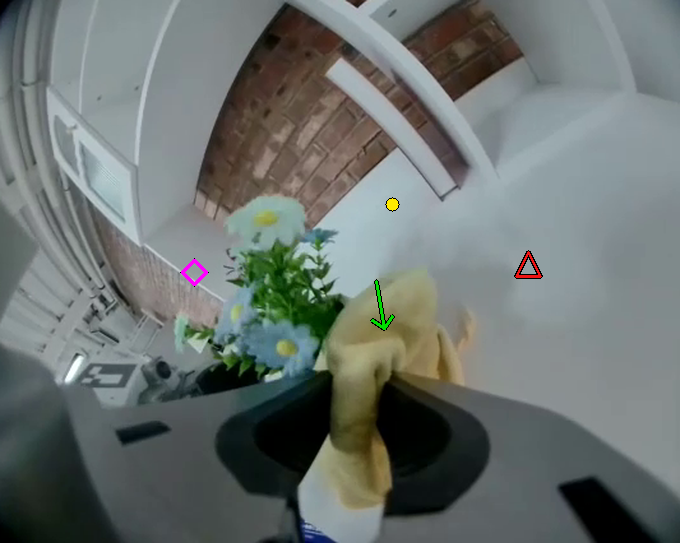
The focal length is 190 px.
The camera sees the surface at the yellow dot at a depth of 16 inches.
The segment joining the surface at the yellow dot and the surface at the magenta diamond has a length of 25 inches.
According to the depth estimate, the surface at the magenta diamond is 22 inches from the camera.
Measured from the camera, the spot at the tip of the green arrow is 4 inches away.
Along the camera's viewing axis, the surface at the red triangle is 5 inches out.
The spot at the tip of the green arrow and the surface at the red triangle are 6 inches apart.
